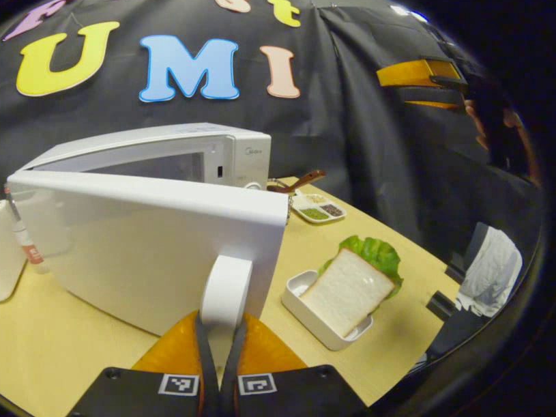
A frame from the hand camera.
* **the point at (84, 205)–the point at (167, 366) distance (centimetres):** 13.9
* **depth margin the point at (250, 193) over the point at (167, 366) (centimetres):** 6.8
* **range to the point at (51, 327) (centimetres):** 15.1
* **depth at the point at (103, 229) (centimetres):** 12.4
